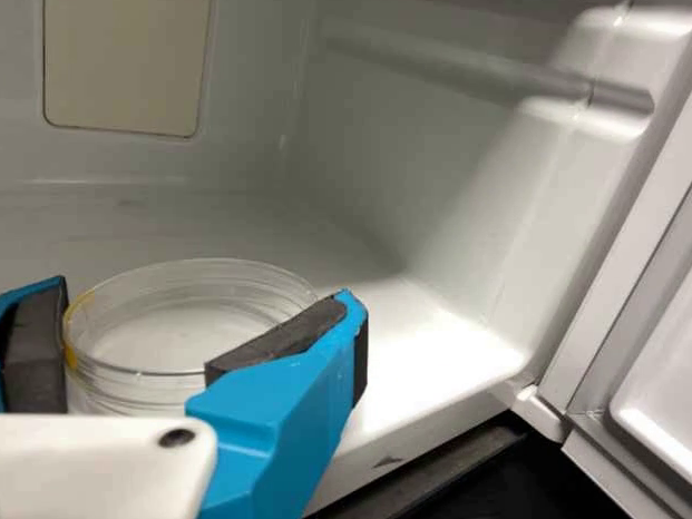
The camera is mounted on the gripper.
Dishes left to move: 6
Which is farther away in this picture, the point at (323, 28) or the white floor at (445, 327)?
Looks like the point at (323, 28).
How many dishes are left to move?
6 dishes
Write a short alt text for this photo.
A blue robot gripper holds a clear round dish at the opening of a white, open compartment.
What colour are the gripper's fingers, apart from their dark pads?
Bright blue
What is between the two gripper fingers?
A clear round dish is between the two gripper fingers.
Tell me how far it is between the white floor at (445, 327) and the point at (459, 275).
About 3.9 cm.
